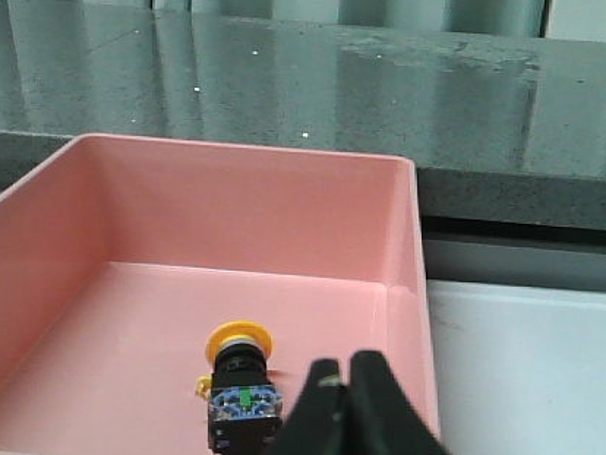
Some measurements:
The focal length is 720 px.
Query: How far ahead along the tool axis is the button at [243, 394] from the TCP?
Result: about 8.5 inches
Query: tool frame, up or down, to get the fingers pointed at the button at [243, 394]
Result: down
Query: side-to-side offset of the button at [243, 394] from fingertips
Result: 2.2 inches left
